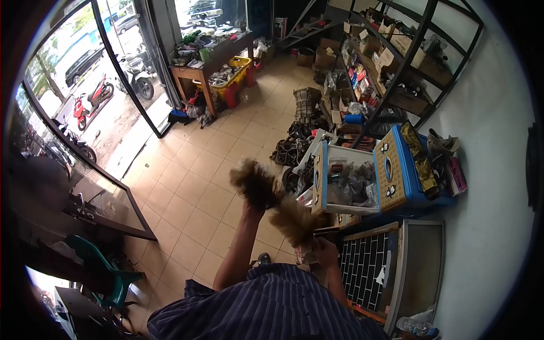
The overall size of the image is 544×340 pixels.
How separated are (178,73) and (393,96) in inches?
87.65

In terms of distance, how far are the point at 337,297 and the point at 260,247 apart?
3.625ft

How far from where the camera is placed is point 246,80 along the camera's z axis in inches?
98.92

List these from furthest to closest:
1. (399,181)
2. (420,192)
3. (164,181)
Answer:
(164,181) > (399,181) > (420,192)

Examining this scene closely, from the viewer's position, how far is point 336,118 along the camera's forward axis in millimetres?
1820

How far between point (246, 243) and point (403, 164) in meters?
0.714

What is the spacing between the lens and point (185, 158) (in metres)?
1.955

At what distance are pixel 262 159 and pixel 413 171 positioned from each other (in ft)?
4.938

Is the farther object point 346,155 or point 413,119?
point 413,119

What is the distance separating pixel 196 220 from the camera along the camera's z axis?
62.59 inches

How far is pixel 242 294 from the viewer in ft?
0.873

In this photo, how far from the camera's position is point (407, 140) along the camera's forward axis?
656 millimetres

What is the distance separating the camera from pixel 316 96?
208.3 centimetres

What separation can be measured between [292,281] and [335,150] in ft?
2.667

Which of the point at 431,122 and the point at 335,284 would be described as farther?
the point at 431,122

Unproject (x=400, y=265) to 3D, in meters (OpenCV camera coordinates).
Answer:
(0.565, 0.445, 0.541)

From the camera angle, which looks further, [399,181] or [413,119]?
[413,119]

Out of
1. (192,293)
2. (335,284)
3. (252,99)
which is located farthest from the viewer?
(252,99)

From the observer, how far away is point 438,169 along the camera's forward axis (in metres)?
0.559

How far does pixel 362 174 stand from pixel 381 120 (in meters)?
0.548

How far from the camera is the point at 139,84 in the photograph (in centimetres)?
284.6

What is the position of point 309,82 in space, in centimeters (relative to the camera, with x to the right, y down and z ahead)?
(58.0, -144.3, 270.0)

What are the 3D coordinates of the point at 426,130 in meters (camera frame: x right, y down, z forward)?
(1.100, -0.269, 0.890)
